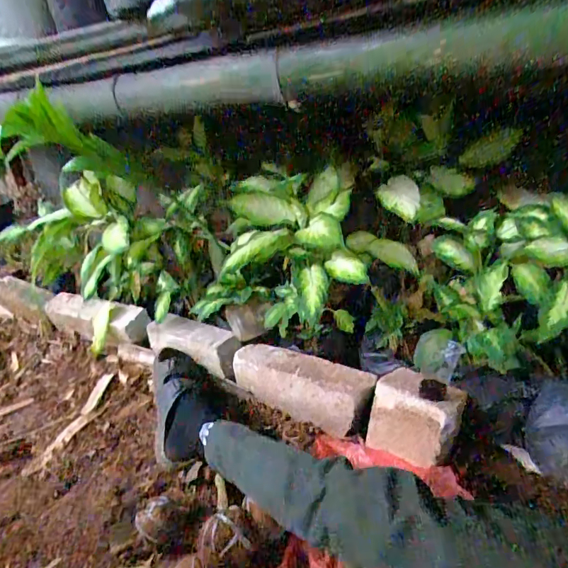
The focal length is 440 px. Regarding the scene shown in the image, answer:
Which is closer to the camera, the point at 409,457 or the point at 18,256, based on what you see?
the point at 409,457

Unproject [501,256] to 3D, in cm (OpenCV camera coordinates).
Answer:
(39.4, -5.1, 80.2)

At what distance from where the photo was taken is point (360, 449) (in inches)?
33.26

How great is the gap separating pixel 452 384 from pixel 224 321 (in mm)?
525

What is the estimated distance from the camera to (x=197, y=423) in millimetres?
890

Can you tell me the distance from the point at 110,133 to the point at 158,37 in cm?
34.4

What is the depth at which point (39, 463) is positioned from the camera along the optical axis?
95.2cm

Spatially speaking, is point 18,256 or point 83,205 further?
point 18,256

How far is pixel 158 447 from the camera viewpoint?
89.1 centimetres

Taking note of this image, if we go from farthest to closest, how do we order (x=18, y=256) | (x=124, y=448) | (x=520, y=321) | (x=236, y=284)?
1. (x=18, y=256)
2. (x=236, y=284)
3. (x=124, y=448)
4. (x=520, y=321)

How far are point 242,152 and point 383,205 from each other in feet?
1.050

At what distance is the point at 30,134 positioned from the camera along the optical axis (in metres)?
0.671

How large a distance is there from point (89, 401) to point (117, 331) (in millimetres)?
185

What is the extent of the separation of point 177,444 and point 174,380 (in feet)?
0.415

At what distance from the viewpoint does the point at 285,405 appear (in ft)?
3.095

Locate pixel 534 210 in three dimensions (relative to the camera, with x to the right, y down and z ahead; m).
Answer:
(0.438, -0.128, 0.772)

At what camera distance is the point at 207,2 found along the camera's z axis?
44.7 centimetres

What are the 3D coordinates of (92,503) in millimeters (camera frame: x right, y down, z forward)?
(-364, 418, 840)

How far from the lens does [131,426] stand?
980mm

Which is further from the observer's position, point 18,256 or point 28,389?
point 18,256

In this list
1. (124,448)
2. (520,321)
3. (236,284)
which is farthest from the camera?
(236,284)

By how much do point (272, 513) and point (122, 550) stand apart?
0.259 meters

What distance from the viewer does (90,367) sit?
121.3cm
